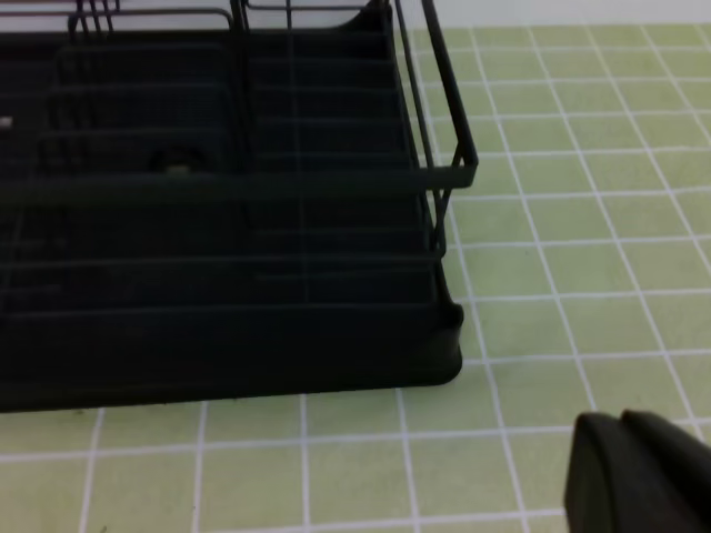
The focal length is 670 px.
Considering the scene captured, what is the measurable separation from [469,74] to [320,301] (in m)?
0.256

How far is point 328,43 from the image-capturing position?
0.509 meters

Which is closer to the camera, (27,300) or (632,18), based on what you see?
(27,300)

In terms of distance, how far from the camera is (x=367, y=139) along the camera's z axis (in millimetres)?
463

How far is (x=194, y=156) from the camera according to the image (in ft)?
1.451

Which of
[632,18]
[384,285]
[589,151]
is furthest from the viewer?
[632,18]

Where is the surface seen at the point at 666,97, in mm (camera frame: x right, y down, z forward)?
(250, -147, 530)

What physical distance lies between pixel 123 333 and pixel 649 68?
1.500 feet

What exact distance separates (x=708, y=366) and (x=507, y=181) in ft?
0.557

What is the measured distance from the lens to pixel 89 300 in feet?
1.224

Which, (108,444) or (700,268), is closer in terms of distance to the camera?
(108,444)

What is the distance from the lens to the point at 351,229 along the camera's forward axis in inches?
16.31

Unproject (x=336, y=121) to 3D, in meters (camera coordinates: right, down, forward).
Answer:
(-0.005, -0.115, 0.472)

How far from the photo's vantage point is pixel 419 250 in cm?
40.1

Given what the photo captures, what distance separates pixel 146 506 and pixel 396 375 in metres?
0.139

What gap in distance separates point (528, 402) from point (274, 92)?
0.911 ft

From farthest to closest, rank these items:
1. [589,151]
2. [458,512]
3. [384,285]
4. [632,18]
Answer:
[632,18] > [589,151] > [384,285] > [458,512]

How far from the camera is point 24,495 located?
1.047 ft

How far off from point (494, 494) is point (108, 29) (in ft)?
1.403

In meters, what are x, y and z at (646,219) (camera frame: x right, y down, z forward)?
(0.200, -0.045, 0.450)

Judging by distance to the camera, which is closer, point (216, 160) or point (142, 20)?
point (216, 160)

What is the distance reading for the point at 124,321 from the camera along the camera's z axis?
0.367 metres

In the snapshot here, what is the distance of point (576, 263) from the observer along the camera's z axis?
0.424m
